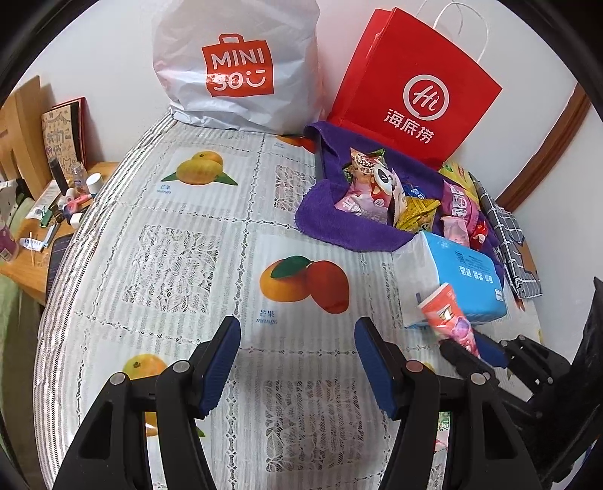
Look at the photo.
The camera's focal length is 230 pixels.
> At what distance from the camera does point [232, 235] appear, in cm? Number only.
20.8
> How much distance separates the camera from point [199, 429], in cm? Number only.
11.7
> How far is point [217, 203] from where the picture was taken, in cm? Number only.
22.1
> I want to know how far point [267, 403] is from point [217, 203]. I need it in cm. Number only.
18.9
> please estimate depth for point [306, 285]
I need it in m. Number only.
0.203
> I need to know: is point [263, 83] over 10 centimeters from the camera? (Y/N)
Y
